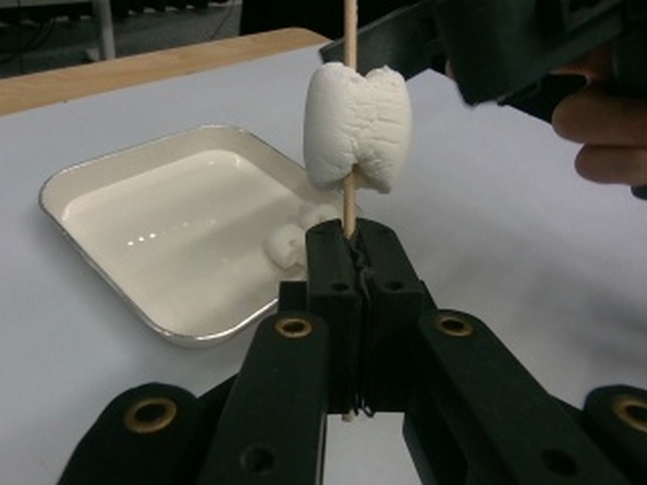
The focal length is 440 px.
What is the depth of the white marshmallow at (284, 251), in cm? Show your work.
Actual size ≈ 2.5 cm
Edge pixels: (284, 225), (284, 267)
Size in the image = 267 - 225 = 42 px
Depth = focal length · actual size / size in the image = 440 · 2.5 / 42 = 26.2 cm
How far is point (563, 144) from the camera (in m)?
0.46
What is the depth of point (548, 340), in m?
0.26
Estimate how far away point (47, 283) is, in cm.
22.2
